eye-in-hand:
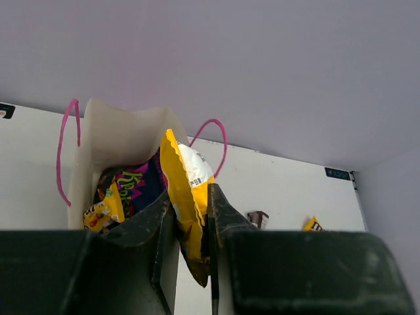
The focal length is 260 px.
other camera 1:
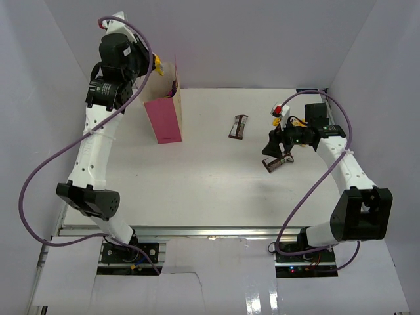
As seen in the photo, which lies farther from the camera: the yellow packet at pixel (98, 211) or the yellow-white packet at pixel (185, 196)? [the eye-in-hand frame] yellow packet
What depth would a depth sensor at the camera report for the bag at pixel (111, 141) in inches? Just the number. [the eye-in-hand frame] 16.7
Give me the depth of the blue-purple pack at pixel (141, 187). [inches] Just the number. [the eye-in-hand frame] 17.7
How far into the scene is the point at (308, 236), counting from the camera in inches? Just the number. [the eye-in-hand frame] 1.4
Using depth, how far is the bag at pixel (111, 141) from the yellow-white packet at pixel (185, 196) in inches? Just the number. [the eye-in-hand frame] 13.6
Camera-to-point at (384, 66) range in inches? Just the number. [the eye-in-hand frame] 18.8
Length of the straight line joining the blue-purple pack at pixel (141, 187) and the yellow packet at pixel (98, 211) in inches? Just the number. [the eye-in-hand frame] 3.1
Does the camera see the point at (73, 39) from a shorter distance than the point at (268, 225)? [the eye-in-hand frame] nope
